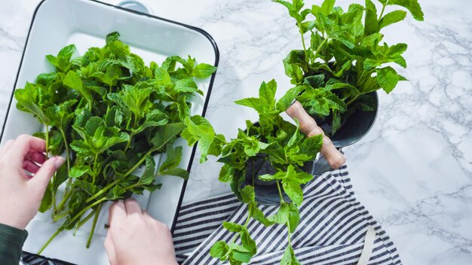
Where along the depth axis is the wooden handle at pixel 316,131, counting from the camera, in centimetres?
Maybe 96 cm.

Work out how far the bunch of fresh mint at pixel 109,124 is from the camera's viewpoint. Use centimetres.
It's 105 cm away.

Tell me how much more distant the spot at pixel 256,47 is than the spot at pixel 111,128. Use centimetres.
20 cm more distance.

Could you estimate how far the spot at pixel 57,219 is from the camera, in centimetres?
Around 112 cm.

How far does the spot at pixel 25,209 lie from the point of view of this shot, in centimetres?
The spot at pixel 25,209 sits about 108 cm away.

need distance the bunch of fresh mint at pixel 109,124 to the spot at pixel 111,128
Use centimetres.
2 cm or so.

